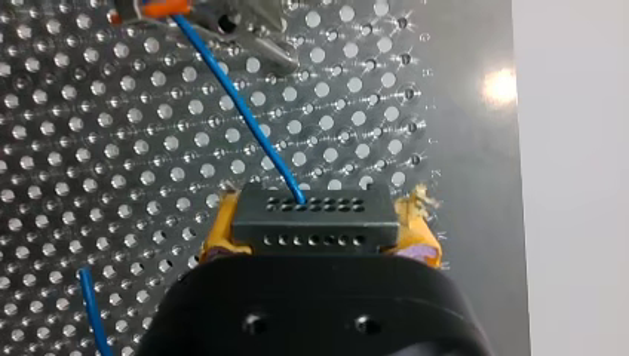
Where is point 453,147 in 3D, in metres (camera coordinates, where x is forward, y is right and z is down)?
(0.269, 0.084, -0.021)

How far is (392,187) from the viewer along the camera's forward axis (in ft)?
0.908

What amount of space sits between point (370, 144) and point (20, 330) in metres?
0.281

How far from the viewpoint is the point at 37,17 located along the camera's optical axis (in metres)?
0.277

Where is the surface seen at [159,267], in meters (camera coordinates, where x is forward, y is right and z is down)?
(0.300, -0.104, 0.057)

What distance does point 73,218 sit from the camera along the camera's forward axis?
0.301 metres

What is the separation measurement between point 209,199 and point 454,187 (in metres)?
0.155

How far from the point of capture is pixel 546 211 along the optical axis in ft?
0.902

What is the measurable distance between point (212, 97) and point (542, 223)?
21.9 cm

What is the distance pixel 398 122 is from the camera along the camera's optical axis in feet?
0.882

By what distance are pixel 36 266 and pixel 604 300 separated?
37.8 centimetres

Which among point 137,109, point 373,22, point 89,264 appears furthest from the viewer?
point 89,264

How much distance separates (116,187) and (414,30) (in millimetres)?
212

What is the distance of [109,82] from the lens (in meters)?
0.280

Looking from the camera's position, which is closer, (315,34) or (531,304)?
(315,34)

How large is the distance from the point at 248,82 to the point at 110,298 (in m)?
0.177

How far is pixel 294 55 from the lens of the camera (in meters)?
0.264

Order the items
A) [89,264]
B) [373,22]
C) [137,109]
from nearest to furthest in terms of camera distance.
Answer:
[373,22] → [137,109] → [89,264]

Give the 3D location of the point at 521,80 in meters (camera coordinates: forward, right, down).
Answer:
(0.262, 0.122, -0.060)

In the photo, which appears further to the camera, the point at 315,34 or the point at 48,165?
the point at 48,165

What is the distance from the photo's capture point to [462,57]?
25.9cm

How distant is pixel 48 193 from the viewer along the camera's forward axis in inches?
11.71

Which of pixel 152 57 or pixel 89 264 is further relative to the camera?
pixel 89 264
